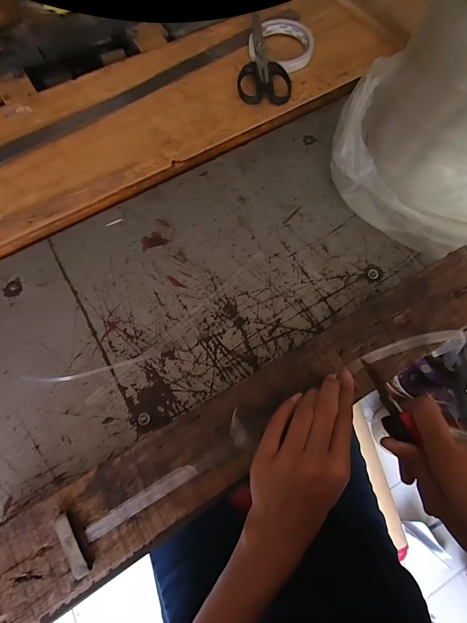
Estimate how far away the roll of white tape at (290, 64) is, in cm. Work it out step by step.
Edges: (248, 45), (314, 45)
True size ~ 9.9 cm
Apparent size = 314 - 248 = 66 px
Focal length ~ 290 px
Distance = focal length * true size / apparent size = 290 * 9.9 / 66 = 43.5 cm
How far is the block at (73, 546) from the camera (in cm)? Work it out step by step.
Edges: (59, 515), (83, 577)
True size ~ 4.9 cm
Apparent size = sqrt((83 - 59)**2 + (577 - 515)**2) = 66 px
Distance = focal length * true size / apparent size = 290 * 4.9 / 66 = 21.5 cm
